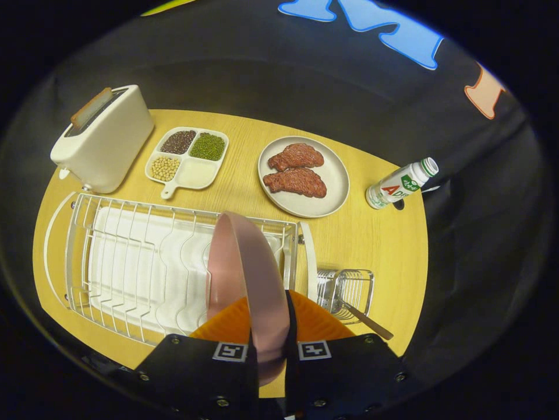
Prompt: For this image, determine the depth of the small bottle at (401,184). Tell me briefly.
Response: Somewhere near 31.1 cm.

Prompt: What distance is the round wooden table at (390,245) from the camera at? Tell me briefly.
Response: 38.7 cm.

Prompt: Let me know the depth of the pink plate at (250,274). Tell me briefly.
Response: Looks like 9.5 cm.

